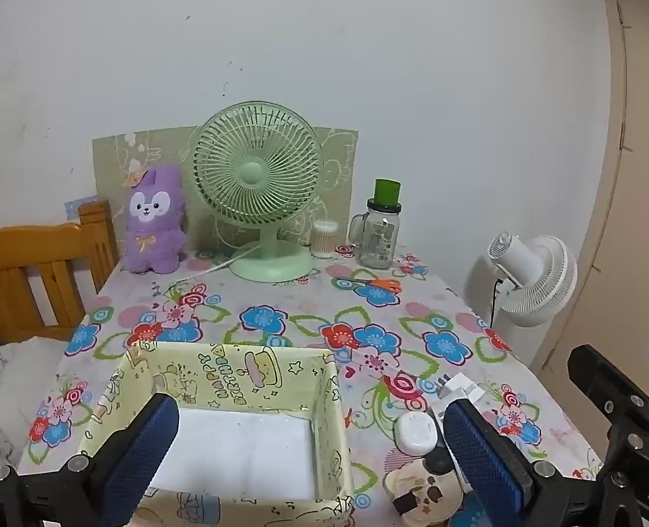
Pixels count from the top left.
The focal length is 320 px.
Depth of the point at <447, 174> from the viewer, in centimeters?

I'd estimate 78.8 centimeters.

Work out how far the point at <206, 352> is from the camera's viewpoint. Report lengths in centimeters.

I'd say 27.0 centimeters.

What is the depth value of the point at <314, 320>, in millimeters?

Around 490 millimeters.

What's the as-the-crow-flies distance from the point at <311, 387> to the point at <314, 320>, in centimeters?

My estimate is 20.2 centimeters.

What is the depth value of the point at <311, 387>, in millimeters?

It's about 290 millimeters away.

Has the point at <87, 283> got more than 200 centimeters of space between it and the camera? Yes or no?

no

